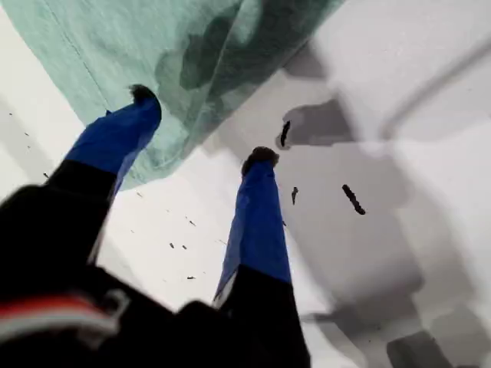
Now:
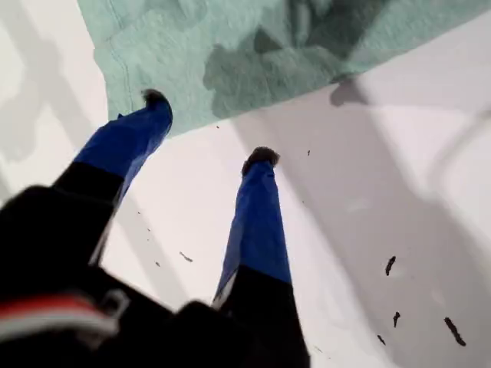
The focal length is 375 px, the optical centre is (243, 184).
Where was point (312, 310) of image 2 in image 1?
[214, 205]
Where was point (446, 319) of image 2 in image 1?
[347, 188]
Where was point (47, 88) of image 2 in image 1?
out of view
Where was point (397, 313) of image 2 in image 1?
[297, 191]
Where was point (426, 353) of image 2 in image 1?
[332, 232]
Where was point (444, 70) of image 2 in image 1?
out of view
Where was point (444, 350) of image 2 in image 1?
[350, 226]
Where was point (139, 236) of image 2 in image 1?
[18, 149]
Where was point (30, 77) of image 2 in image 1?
out of view
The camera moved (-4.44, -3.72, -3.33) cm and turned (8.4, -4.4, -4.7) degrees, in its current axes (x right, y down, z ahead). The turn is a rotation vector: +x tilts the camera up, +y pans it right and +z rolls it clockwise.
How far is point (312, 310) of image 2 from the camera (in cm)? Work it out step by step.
In image 1: (214, 205)
Lens distortion: small
Without the rotation = (214, 205) rotated by (-8.4, 4.4, 4.7) degrees = (239, 259)
Disparity in x = 239 - 312 = -73 px
Pixels from centre = 239 - 243 = -4 px
Depth = (focal length * move right - pixels from centre * move ahead) / disparity = (375 * (-4.44) - (-4) * (-3.33)) / (-73) = (-1665 - 13.32) / (-73) = -1678.32 / (-73) = 23.0 cm
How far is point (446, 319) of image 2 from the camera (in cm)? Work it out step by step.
In image 1: (347, 188)
Lens distortion: small
Without the rotation = (347, 188) rotated by (-8.4, 4.4, 4.7) degrees = (377, 254)
Disparity in x = 377 - 446 = -69 px
Pixels from centre = 377 - 243 = 134 px
Depth = (focal length * move right - pixels from centre * move ahead) / disparity = (375 * (-4.44) - 134 * (-3.33)) / (-69) = (-1665 - (-446.22)) / (-69) = -1218.78 / (-69) = 17.7 cm
